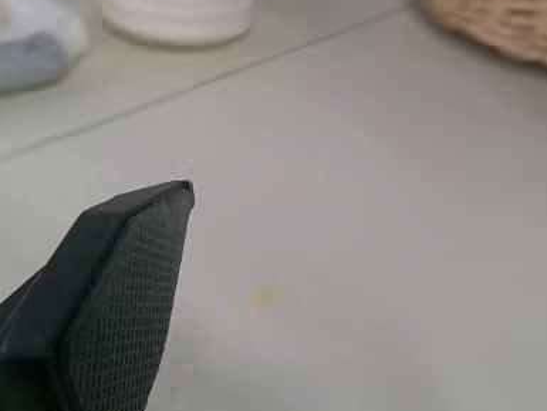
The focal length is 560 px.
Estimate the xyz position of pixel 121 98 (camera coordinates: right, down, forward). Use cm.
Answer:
(-7.6, -5.4, 28.7)

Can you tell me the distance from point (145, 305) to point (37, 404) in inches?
0.89

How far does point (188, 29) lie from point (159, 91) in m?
0.05

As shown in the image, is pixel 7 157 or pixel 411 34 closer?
pixel 7 157

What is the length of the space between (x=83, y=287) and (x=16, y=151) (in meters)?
0.21

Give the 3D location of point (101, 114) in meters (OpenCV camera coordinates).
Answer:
(-0.082, -0.044, 0.275)

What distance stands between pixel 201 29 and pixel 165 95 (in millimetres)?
60

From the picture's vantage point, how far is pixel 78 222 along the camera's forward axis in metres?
0.08

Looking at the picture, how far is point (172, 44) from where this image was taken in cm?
33.0

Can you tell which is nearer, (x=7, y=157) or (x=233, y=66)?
(x=7, y=157)

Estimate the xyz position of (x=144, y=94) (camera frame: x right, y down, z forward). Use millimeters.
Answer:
(-66, -57, 291)

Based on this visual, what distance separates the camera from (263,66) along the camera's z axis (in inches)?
12.85

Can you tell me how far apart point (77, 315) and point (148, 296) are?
2.0cm

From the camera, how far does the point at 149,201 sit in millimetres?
88

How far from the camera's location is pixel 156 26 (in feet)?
1.06

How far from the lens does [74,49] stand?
29.9cm

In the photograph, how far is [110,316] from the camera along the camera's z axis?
0.235 ft

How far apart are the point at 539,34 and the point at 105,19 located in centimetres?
27.0

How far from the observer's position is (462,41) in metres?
0.38

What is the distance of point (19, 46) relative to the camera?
10.86 inches
